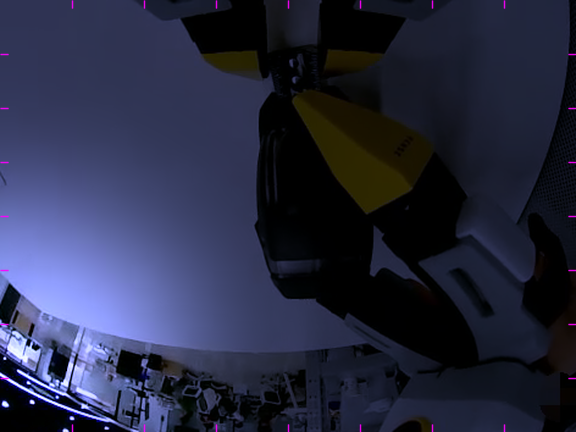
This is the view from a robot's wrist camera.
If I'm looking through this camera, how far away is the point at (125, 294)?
12.1in
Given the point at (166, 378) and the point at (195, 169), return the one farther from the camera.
the point at (166, 378)
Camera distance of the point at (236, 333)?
14.5in
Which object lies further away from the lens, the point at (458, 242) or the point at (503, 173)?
the point at (503, 173)
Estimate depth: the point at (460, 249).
2.4in
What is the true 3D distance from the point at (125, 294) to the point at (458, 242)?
15.3in
